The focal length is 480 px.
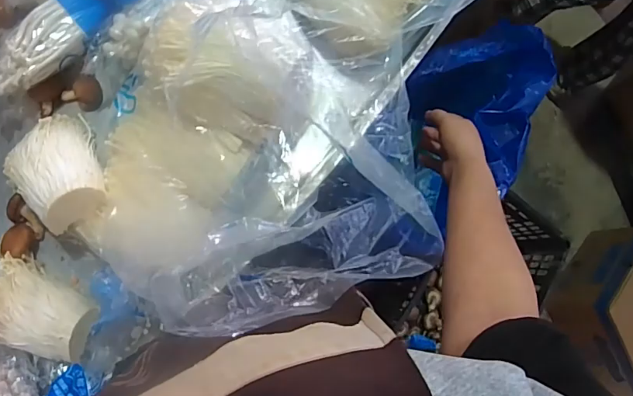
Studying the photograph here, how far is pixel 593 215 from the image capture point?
4.818 feet

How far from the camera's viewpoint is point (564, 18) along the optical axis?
5.227 feet

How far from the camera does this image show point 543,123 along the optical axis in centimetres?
158.1

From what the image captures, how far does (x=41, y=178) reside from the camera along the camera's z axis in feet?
1.31

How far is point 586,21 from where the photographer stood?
1.60m

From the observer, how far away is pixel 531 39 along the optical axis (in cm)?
68.8

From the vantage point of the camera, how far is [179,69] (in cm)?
37.4

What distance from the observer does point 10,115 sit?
492mm

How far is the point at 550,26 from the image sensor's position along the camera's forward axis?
1635 mm

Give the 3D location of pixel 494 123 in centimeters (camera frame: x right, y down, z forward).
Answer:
(28.8, -10.8, 71.2)

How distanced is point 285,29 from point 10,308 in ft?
1.29

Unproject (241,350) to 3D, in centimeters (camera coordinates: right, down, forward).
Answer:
(-3.3, 7.4, 22.1)

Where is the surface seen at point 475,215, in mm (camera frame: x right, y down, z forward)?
(163, 19, 464)
